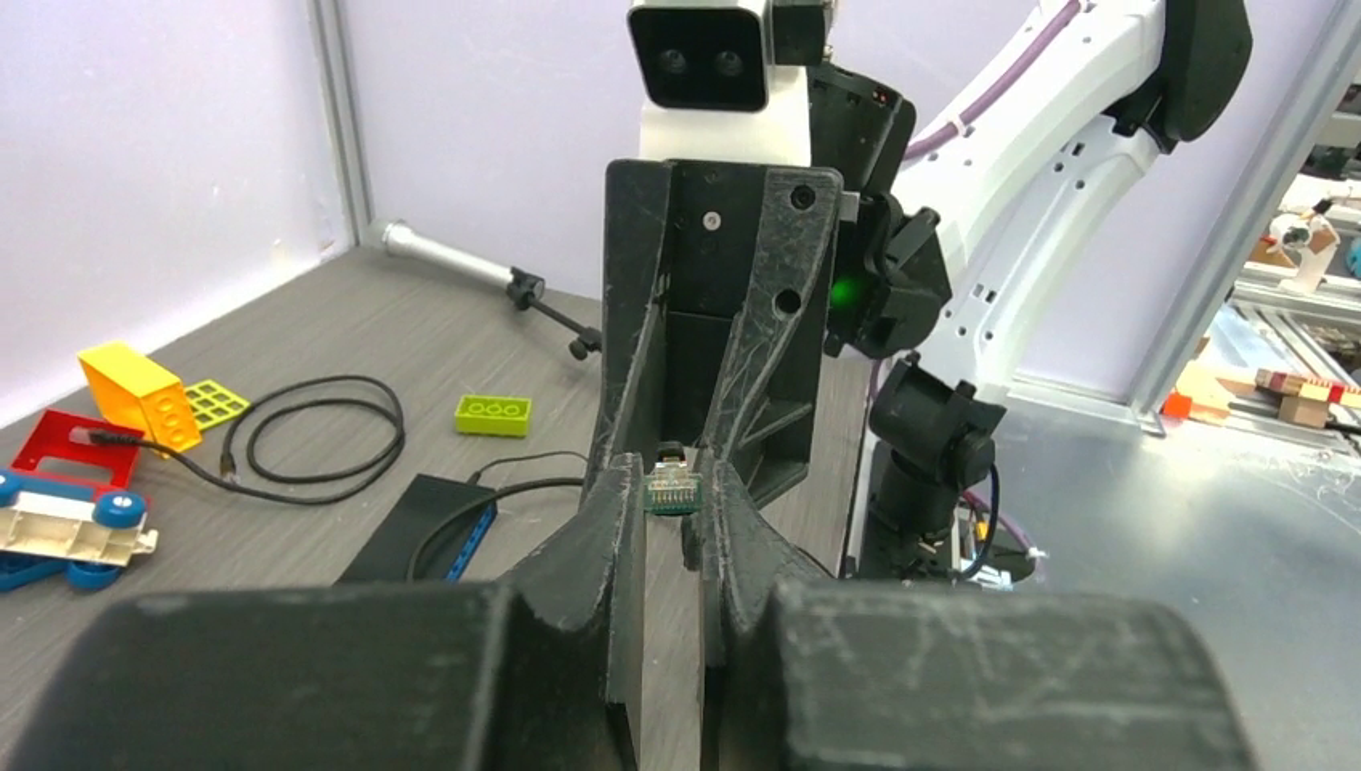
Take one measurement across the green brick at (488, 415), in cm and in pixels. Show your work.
Real size ~ 6.8 cm
Edges: (454, 414), (530, 417)
Size in pixels = sqrt((530 - 454)**2 + (417 - 414)**2) = 76 px
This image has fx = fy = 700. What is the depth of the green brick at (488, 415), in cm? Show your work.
Distance from the camera = focal length * real size / size in pixels = 700 * 6.8 / 76 = 62.6 cm
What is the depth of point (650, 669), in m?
0.072
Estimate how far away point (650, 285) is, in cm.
21.2
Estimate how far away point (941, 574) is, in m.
0.528
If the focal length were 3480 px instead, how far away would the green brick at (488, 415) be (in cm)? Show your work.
Distance from the camera = focal length * real size / size in pixels = 3480 * 6.8 / 76 = 311.4 cm
